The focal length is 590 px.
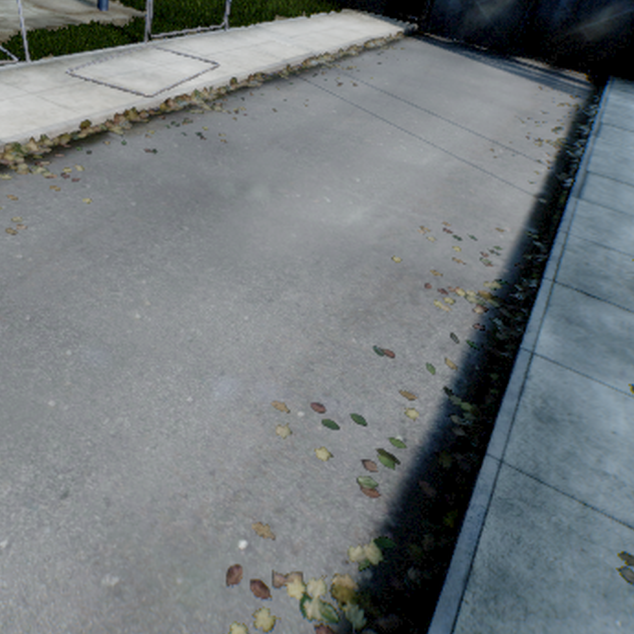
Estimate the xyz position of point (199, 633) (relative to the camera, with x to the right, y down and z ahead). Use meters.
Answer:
(-0.77, 2.00, 3.83)

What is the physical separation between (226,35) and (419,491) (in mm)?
15340

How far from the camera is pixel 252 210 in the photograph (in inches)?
337

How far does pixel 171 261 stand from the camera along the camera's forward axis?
7029 mm

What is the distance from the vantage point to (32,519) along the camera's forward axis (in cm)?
408

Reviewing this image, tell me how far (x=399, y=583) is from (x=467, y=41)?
80.7 ft

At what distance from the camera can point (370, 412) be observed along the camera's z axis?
19.0 ft

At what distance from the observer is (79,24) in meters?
14.1

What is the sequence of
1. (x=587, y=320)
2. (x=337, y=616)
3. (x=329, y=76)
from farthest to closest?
(x=329, y=76)
(x=587, y=320)
(x=337, y=616)

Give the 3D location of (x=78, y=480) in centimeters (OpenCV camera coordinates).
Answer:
(-185, 124, 441)

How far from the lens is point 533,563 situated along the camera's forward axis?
4691mm

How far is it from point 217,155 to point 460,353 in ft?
18.1

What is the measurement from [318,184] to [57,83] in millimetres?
5570

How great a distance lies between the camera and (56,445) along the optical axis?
4601 mm

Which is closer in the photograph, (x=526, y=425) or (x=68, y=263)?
(x=526, y=425)

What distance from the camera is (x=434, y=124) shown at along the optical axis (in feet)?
46.1

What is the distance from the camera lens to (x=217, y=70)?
13410 mm

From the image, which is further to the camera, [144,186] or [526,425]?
[144,186]

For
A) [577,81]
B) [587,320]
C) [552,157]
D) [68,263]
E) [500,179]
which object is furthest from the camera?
[577,81]

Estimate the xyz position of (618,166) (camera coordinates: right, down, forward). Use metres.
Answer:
(6.42, -3.33, 13.47)

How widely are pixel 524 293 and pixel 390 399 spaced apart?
333cm

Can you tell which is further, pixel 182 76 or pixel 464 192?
pixel 182 76

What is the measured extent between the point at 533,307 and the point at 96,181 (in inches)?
245
